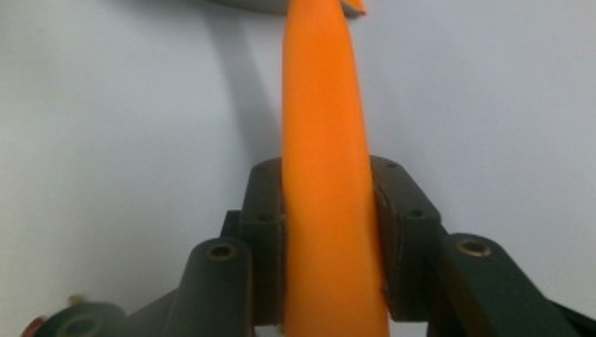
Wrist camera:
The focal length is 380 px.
Q: Range to the point at (106, 253) (m)? Roughly is fine. Leave out the unit.
A: 0.14
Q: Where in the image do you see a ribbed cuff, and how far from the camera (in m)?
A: Ribbed cuff not visible
Q: Point to a handle, then give the depth in m.
A: (327, 175), 0.09 m
